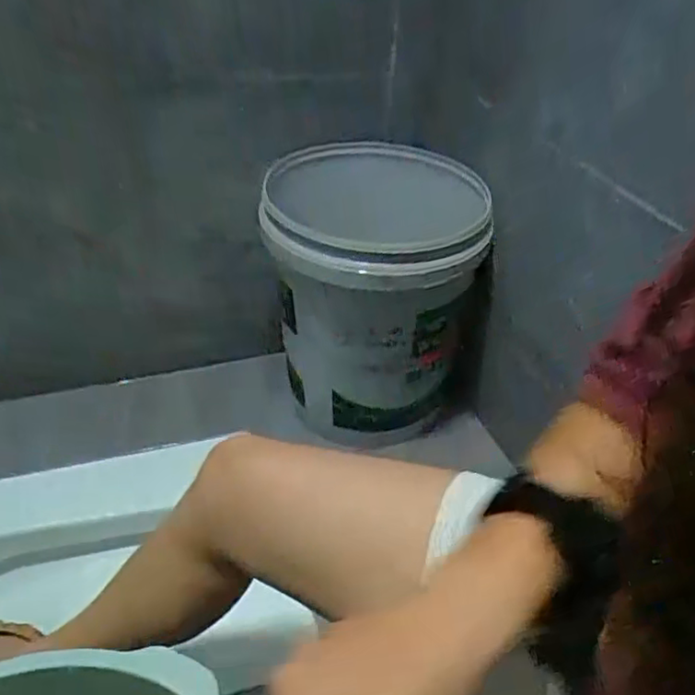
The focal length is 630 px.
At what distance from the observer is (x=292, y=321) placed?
0.939 m

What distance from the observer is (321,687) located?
247 millimetres

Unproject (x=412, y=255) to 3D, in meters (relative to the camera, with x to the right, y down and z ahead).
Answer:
(0.087, -0.115, 0.844)

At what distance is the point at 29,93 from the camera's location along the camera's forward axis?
78.1cm

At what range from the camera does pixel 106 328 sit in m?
1.128

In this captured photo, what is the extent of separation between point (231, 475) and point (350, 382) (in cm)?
47.0

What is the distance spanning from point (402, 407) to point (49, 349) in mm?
615

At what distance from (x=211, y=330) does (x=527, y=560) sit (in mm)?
996

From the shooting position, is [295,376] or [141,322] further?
[141,322]

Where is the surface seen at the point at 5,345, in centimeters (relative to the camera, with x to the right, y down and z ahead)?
(-56.3, 0.4, 109.1)

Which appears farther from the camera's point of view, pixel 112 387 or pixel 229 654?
pixel 112 387

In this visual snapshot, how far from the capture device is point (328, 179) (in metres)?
1.048

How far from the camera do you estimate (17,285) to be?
1023 millimetres

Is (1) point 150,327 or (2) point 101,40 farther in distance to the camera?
(1) point 150,327

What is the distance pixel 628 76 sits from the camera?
659 millimetres

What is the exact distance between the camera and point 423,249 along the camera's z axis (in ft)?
2.795

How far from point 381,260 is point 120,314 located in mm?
507

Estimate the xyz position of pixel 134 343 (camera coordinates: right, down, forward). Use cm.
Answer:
(-37.7, 0.0, 116.6)

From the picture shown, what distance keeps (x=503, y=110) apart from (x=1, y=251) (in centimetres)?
79.8

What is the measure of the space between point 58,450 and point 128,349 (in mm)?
250

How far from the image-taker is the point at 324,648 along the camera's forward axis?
0.875ft

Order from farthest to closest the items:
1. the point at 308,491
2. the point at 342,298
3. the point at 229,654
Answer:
the point at 342,298 > the point at 229,654 > the point at 308,491

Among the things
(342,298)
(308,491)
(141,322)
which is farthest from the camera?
(141,322)
